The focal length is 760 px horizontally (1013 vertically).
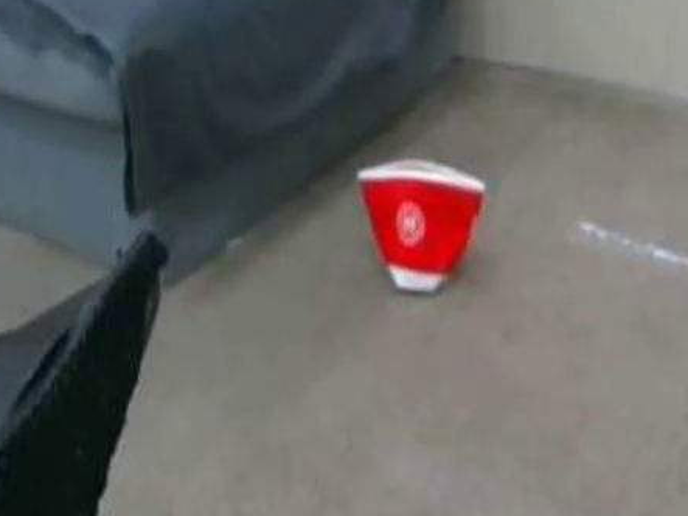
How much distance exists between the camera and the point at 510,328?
82.9cm

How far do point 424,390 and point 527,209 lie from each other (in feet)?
1.120

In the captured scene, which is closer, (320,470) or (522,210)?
(320,470)

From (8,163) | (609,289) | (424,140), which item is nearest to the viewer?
(609,289)

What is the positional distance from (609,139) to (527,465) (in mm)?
604

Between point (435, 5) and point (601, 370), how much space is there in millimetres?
654

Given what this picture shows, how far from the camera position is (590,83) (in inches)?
52.01

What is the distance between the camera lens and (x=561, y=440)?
696 mm

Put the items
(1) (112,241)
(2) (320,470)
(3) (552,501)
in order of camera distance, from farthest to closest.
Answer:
(1) (112,241) > (2) (320,470) > (3) (552,501)

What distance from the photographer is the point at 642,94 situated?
126.8 cm

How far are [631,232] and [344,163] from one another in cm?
44.3

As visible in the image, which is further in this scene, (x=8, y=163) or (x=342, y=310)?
(x=8, y=163)

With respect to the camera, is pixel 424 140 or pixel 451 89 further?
pixel 451 89

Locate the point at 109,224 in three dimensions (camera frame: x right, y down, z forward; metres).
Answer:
(-0.285, -0.029, 0.971)

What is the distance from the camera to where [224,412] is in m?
0.788

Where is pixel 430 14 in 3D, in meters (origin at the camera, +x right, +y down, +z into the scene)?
(0.146, -0.297, 1.248)

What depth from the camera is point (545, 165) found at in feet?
3.654

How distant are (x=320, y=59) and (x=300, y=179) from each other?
14.4cm

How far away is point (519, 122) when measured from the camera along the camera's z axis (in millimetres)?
1234

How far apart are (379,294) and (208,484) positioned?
0.946 ft

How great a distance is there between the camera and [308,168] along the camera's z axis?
1124 mm

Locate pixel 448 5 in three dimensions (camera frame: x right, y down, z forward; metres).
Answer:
(0.186, -0.331, 1.334)

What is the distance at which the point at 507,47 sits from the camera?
139.7cm
